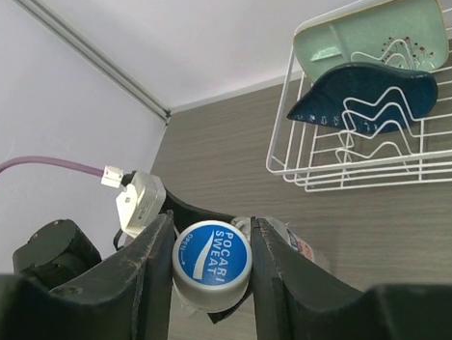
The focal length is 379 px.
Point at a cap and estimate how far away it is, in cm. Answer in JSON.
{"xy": [212, 258], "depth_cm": 13.2}
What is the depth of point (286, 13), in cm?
68.8
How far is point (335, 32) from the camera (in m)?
0.586
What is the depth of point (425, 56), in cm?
56.6
